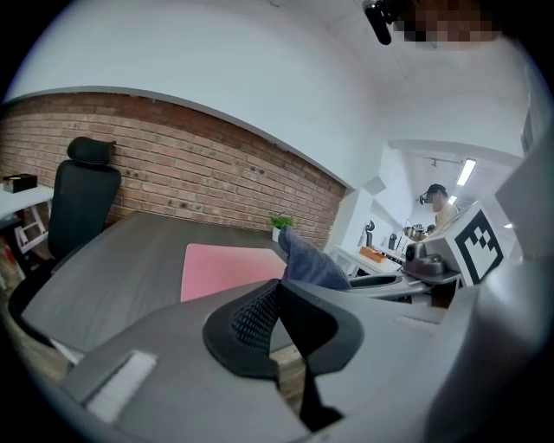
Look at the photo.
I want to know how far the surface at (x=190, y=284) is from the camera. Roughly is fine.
31 centimetres
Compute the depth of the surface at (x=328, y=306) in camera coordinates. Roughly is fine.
6 centimetres
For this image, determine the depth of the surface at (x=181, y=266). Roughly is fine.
36 centimetres
